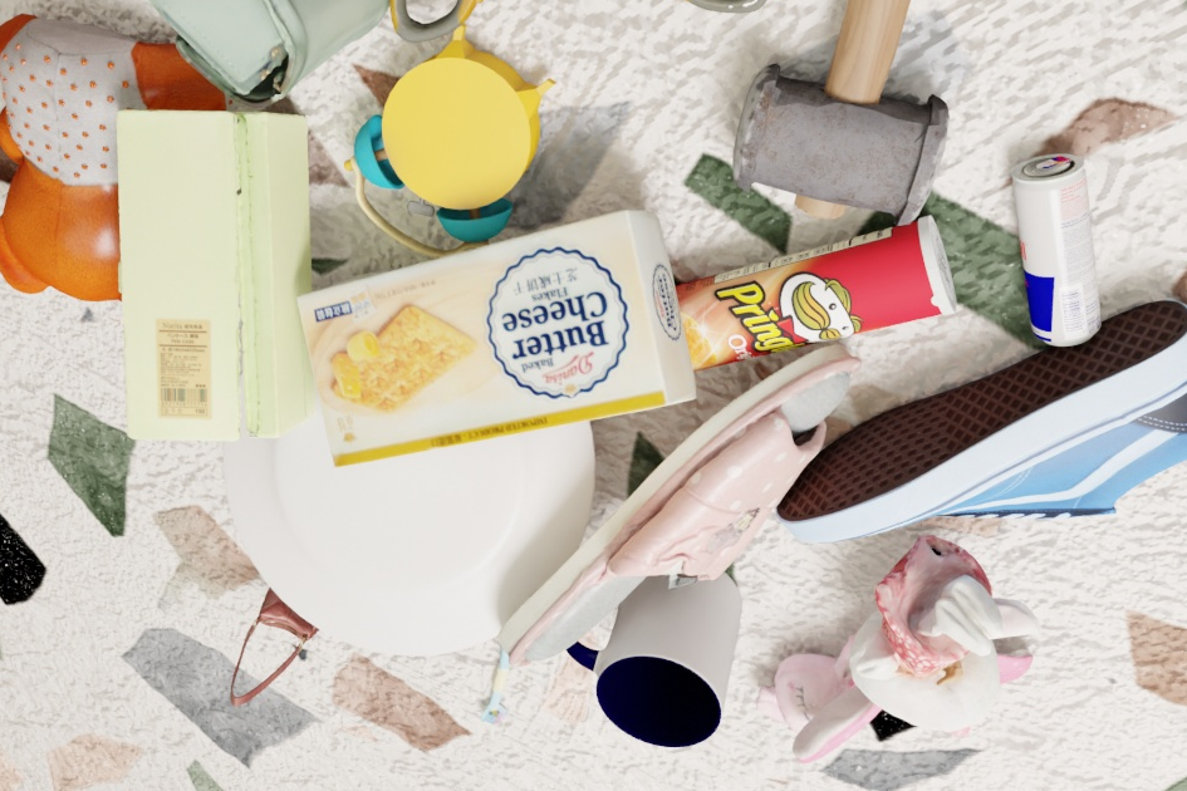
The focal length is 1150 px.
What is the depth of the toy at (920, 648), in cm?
65.7
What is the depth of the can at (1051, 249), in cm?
57.4
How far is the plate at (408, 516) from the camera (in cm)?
71.5
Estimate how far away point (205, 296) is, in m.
0.624
